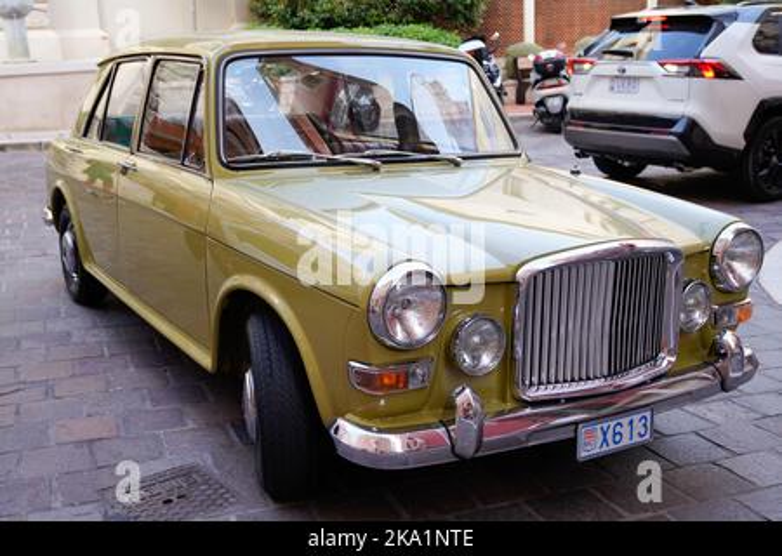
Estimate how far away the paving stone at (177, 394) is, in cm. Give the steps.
Endpoints: (154, 394), (206, 394)
Real size ≈ 25.4 cm
Size in pixels = 206 - 154 = 52 px
Focal length ≈ 940 px
Distance = focal length * real size / size in pixels = 940 * 25.4 / 52 = 459.2 cm
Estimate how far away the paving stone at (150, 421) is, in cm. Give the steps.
Endpoints: (122, 424), (183, 417)
Real size ≈ 27.7 cm
Size in pixels = sqrt((183 - 122)^2 + (424 - 417)^2) = 61 px
Distance = focal length * real size / size in pixels = 940 * 27.7 / 61 = 426.9 cm
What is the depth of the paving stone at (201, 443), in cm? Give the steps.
Endpoints: (172, 446), (239, 446)
Real size ≈ 29.4 cm
Size in pixels = 239 - 172 = 67 px
Distance = focal length * real size / size in pixels = 940 * 29.4 / 67 = 412.5 cm
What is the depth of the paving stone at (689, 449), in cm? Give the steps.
Endpoints: (650, 448), (727, 455)
Real size ≈ 32.6 cm
Size in pixels = sqrt((727 - 650)^2 + (455 - 448)^2) = 77 px
Distance = focal length * real size / size in pixels = 940 * 32.6 / 77 = 398.0 cm
